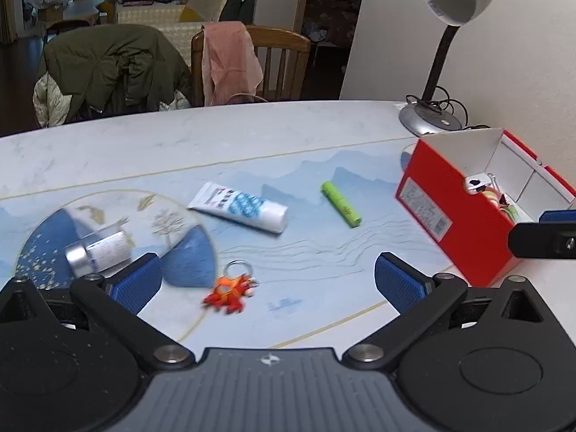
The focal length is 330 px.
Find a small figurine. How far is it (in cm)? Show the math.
Pixel: (229, 292)
Edges: (217, 278), (245, 296)
Size in pixels = sqrt((245 - 217)^2 + (296 - 278)^2) = 33 px
Actual size ≈ 3.5 cm
Distance from the camera = focal length * actual size / size in pixels = 330 * 3.5 / 33 = 35.0 cm
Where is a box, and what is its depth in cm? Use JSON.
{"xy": [465, 224], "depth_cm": 37.5}
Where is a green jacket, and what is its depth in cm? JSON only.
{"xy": [113, 70], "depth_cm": 111.0}
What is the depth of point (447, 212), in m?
0.404
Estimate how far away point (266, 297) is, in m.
0.338
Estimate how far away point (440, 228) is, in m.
0.418
